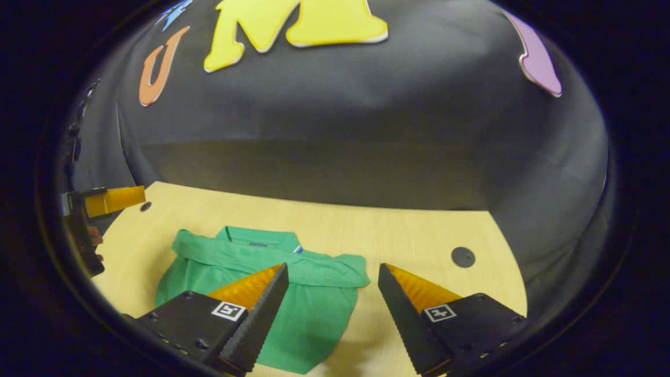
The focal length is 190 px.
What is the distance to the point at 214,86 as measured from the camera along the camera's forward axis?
24.3cm

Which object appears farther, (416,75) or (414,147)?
(414,147)

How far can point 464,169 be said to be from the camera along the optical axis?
275 mm

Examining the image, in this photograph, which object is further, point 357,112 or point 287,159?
point 287,159

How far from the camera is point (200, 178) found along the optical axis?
0.41 meters

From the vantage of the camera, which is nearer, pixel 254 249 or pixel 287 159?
pixel 254 249

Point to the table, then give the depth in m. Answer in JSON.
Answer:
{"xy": [414, 235], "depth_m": 0.320}

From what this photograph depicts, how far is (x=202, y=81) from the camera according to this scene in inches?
9.35

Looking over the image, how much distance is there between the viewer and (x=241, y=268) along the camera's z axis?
9.69 inches

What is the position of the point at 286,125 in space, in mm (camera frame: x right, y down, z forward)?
(-76, -113, 272)

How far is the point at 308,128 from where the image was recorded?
0.27m

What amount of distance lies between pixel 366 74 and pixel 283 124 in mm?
152

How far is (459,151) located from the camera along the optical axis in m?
0.25

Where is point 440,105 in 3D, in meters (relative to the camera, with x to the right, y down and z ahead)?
(0.147, -0.130, 0.203)

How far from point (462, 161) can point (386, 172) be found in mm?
141

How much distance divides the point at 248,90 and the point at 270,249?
0.30 m

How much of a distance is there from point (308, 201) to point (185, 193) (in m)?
0.39

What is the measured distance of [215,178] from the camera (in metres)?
0.40
